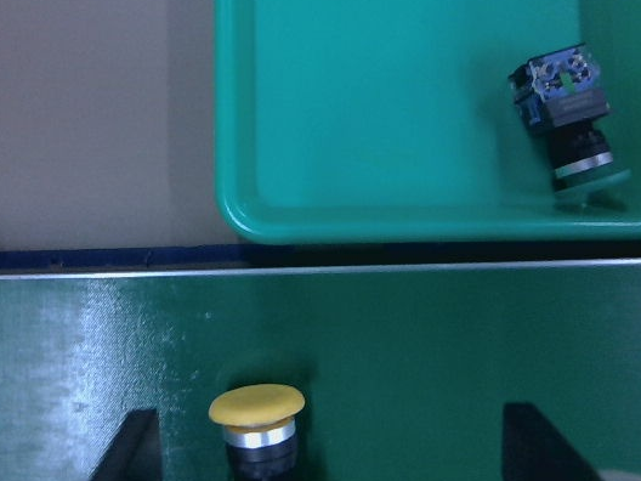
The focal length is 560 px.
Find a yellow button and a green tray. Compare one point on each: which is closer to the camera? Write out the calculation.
Yellow button: pixel (254, 406), depth ≈ 22.8 cm
Green tray: pixel (370, 41), depth ≈ 32.2 cm
Compare the depths: 22.8 < 32.2
Answer: yellow button
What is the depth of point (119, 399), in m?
0.242
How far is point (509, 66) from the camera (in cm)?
32.4
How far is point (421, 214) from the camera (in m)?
0.307
